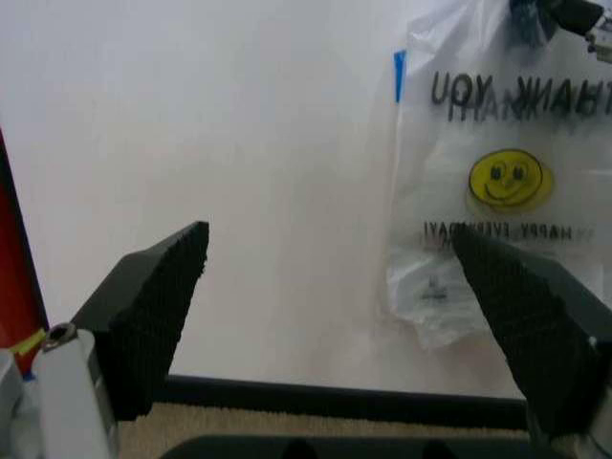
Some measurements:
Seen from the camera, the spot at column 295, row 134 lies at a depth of 476mm.
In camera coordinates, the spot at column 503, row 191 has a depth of 430mm.
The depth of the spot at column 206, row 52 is 455mm.
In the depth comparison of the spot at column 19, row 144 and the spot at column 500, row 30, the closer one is the spot at column 500, row 30.
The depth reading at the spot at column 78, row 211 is 534mm.
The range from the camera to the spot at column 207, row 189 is 507mm.
